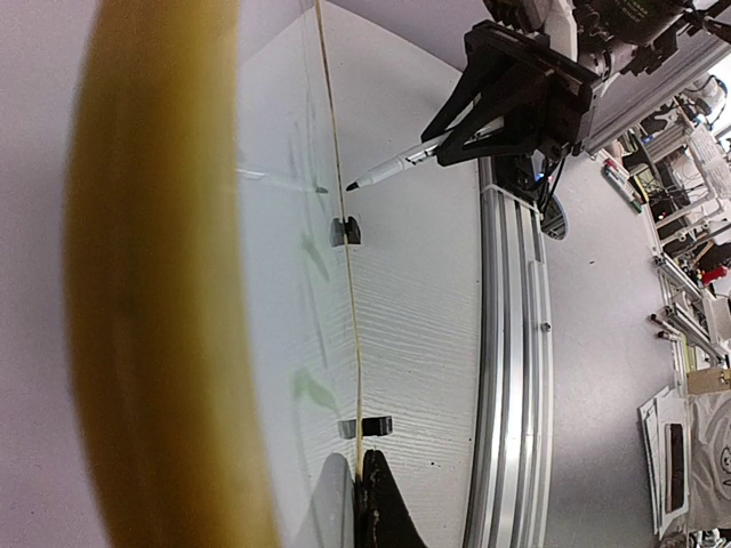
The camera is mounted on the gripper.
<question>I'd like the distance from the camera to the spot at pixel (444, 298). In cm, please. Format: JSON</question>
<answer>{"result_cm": 36.5}</answer>
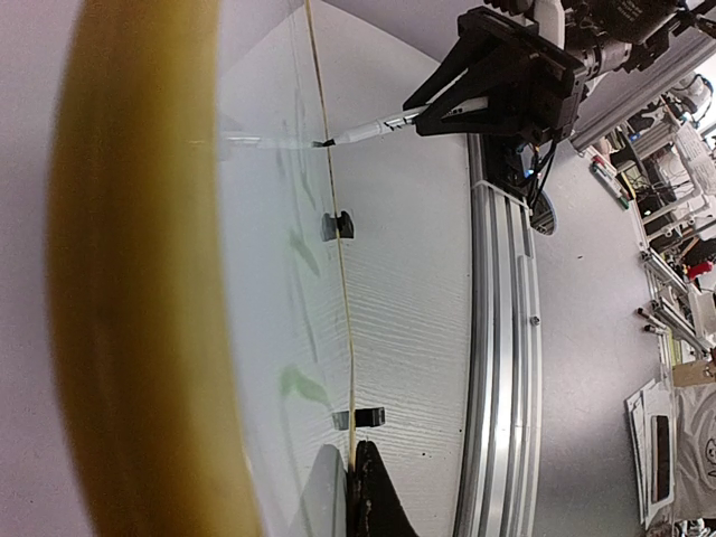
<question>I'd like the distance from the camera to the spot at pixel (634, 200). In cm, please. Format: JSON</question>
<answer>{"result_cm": 76.5}</answer>
